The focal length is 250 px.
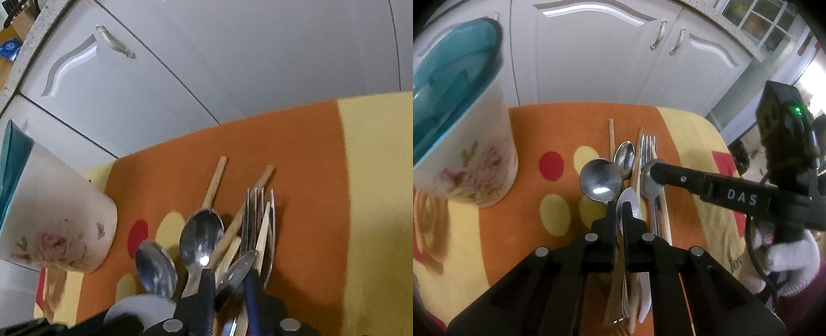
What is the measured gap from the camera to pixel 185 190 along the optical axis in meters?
0.20

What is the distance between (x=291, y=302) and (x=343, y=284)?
0.03 meters

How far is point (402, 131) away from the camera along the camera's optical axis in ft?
0.39

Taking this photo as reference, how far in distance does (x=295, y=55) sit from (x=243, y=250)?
0.40 meters

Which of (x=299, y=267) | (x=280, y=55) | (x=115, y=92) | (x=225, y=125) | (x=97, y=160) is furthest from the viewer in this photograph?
(x=97, y=160)

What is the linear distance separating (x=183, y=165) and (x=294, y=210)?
11.1cm

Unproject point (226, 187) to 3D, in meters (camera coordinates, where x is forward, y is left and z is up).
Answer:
(0.177, -0.014, -0.013)

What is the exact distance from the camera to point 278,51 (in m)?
0.41

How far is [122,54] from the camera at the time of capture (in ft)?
1.57

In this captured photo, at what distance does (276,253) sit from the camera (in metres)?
0.13

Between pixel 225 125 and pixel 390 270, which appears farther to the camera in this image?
pixel 225 125

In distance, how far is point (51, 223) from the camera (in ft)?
0.57

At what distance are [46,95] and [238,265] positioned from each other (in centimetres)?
75.4

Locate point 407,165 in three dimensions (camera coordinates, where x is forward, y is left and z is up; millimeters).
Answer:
(108, -113, 8)

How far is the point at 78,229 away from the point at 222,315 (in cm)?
14.8

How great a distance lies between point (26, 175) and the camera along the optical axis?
15.9cm

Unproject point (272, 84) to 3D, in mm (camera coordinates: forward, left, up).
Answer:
(486, -132, 179)

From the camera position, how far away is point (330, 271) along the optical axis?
4.23 inches

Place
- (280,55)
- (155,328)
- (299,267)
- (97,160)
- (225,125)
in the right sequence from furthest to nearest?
1. (97,160)
2. (280,55)
3. (225,125)
4. (299,267)
5. (155,328)

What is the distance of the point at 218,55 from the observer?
1.486 ft

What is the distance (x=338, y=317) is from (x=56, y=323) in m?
0.17

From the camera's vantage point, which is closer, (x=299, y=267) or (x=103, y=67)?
(x=299, y=267)

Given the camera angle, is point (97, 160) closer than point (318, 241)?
No
